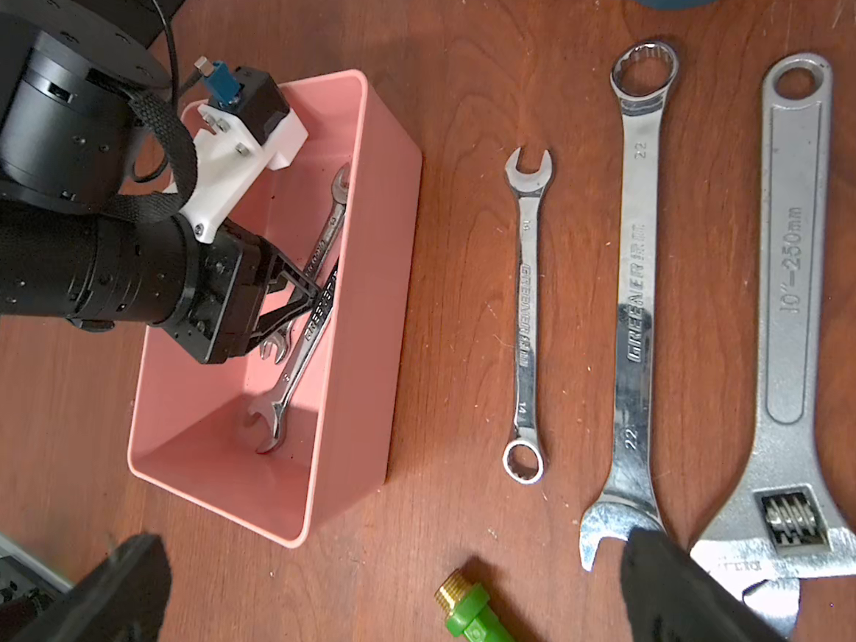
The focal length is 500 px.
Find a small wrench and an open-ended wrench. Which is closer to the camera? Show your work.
Small wrench: pixel (527, 183), depth ≈ 29.1 cm
Open-ended wrench: pixel (625, 508), depth ≈ 24.1 cm
Comparison: 24.1 < 29.1
Answer: open-ended wrench
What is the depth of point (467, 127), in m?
0.321
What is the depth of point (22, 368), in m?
0.583
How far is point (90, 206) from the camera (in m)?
0.198
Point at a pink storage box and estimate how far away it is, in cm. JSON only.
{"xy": [193, 441], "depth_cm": 34.6}
